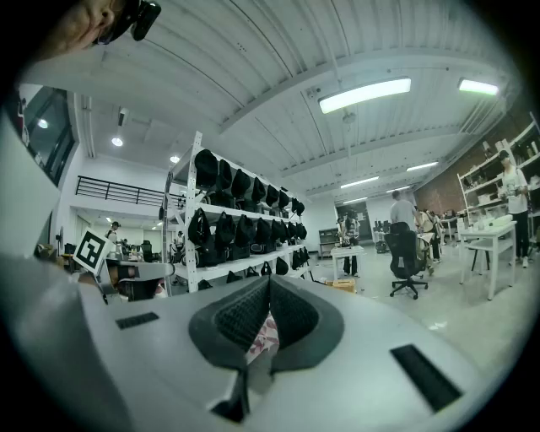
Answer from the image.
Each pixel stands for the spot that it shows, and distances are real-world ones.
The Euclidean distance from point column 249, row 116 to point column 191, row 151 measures 101 cm.
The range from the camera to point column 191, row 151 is 81 cm.
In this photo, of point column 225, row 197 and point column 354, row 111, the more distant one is point column 354, row 111.
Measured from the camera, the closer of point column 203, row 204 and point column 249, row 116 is point column 203, row 204.
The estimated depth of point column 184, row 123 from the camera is 141 cm.
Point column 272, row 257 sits 127 cm from the camera.
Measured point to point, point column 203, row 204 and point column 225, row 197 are 37 cm apart.
